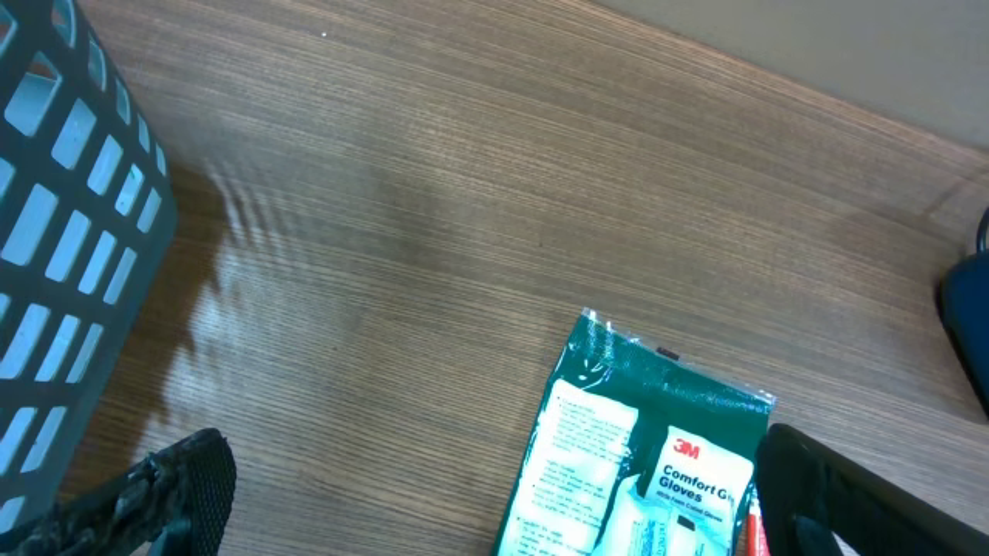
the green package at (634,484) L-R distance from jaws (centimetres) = right: 7.8
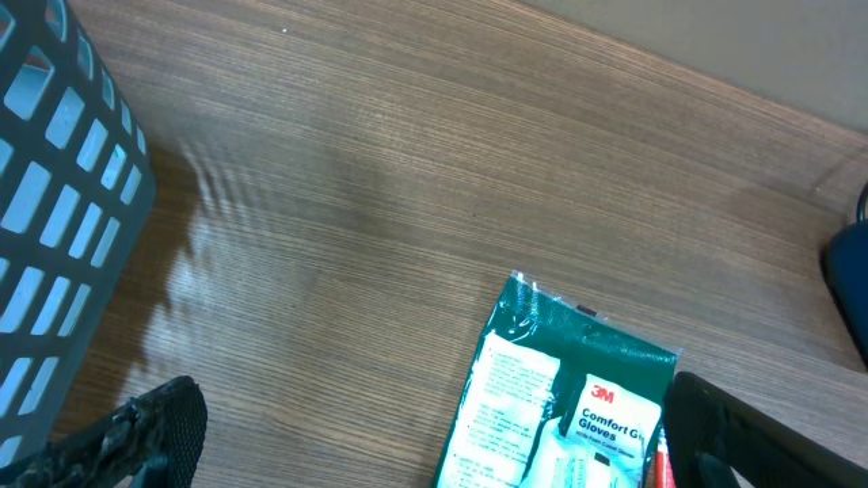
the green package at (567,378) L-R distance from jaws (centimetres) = right: 8.8
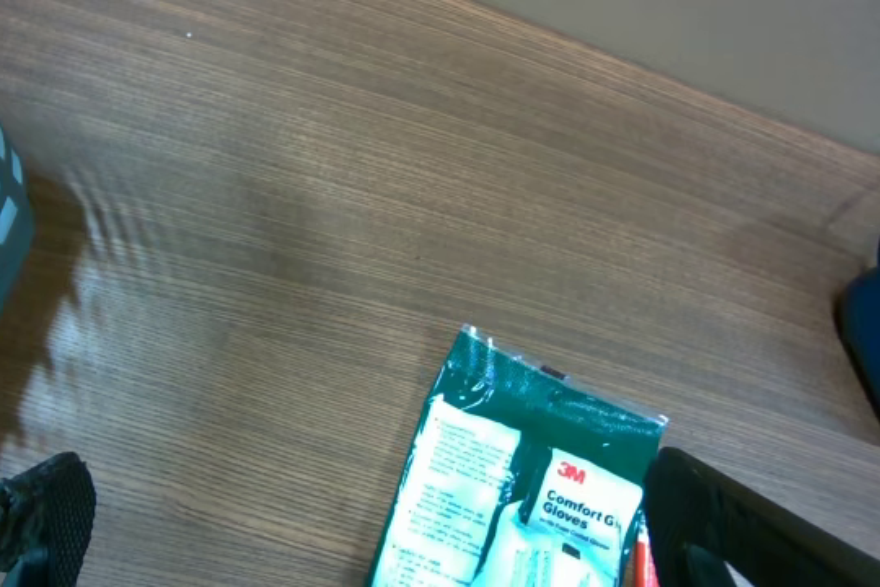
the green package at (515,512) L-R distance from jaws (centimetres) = right: 7.8
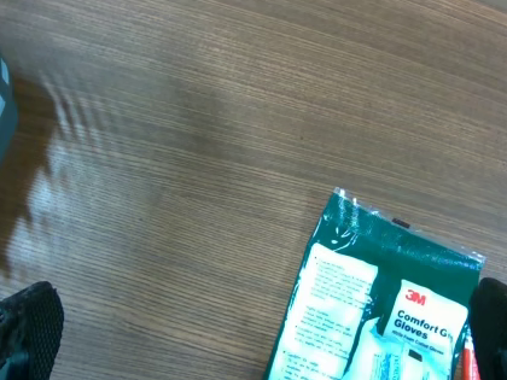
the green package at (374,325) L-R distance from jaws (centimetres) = right: 7.8
